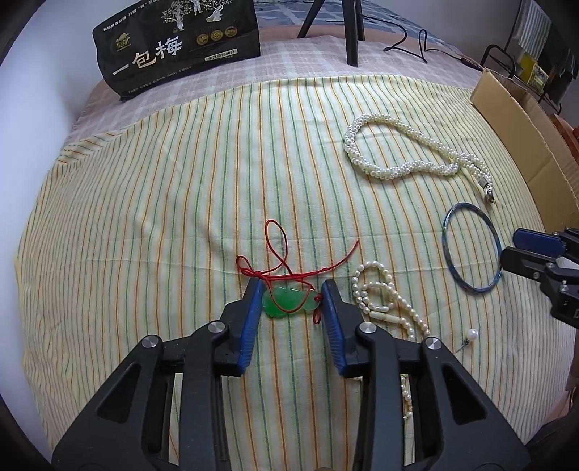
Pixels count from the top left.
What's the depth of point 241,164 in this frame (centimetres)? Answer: 15.5 centimetres.
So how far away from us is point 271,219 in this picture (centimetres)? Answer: 13.7 centimetres.
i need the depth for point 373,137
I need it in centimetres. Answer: 16.4 centimetres.
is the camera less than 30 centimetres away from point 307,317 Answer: Yes.
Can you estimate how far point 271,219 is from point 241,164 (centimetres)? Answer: 5.1 centimetres.
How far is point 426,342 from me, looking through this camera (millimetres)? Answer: 64 millimetres.
